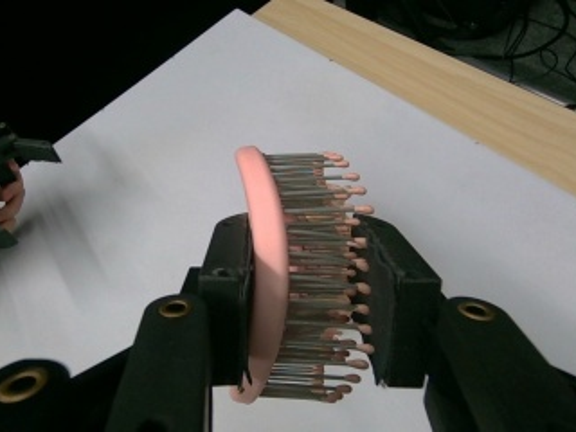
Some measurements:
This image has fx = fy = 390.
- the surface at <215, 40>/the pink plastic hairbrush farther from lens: surface at <215, 40>
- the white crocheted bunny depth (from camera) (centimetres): Can't see any white crocheted bunny
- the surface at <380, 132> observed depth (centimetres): 41
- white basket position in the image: No white basket visible
